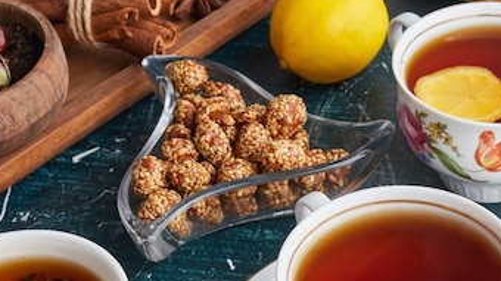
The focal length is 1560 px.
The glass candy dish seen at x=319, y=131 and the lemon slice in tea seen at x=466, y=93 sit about 0.07 m from each other.
